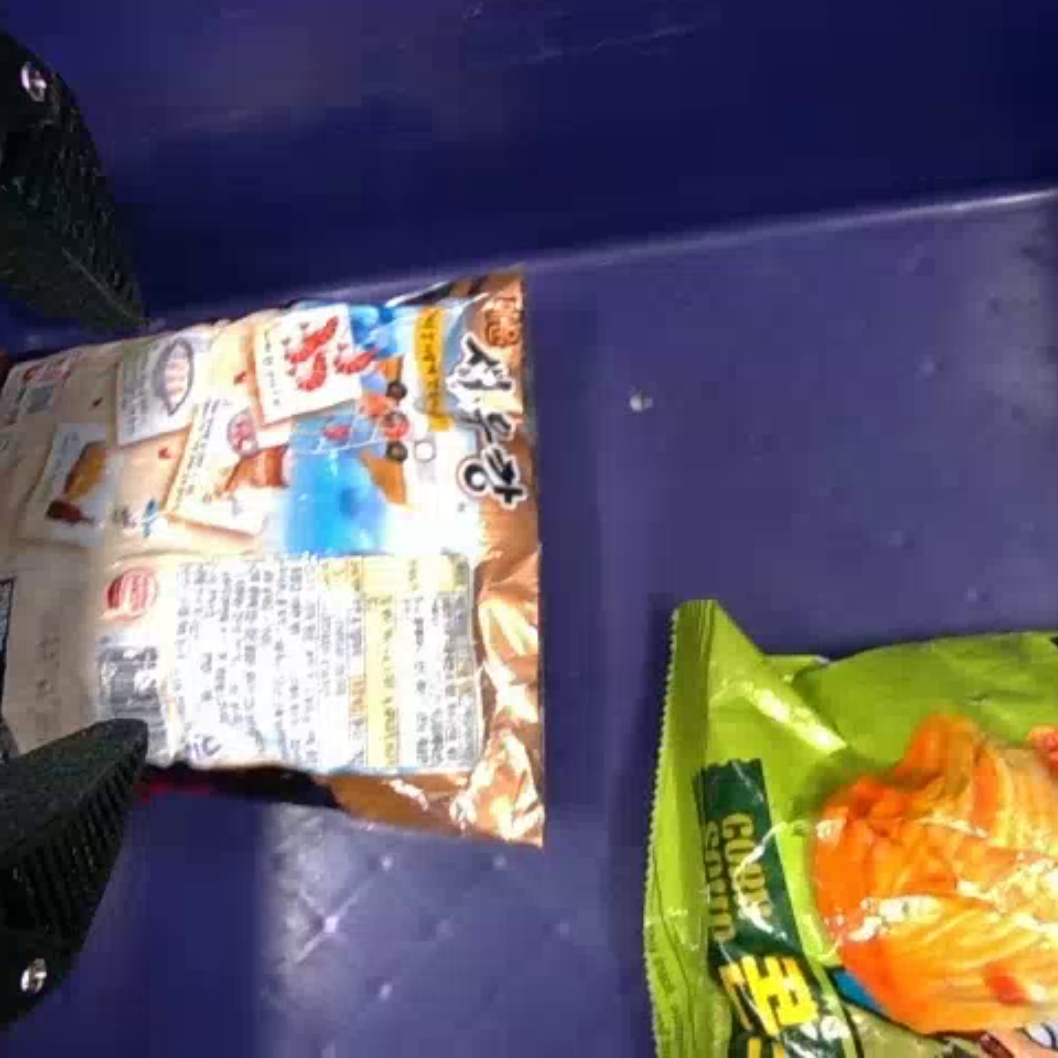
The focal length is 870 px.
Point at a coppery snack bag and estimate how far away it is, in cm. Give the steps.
Pixel: (250, 534)
Edges: (223, 768), (255, 315)
Apparent span = √((255 − 223)² + (768 − 315)²) = 454 px
Physical span ≈ 14.0 cm
Depth = focal length × physical span / apparent span = 870 × 14.0 / 454 = 26.8 cm
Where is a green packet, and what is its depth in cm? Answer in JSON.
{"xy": [836, 849], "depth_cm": 20.4}
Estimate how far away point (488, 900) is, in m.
0.259
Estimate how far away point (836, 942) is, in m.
0.198
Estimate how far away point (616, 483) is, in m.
0.281
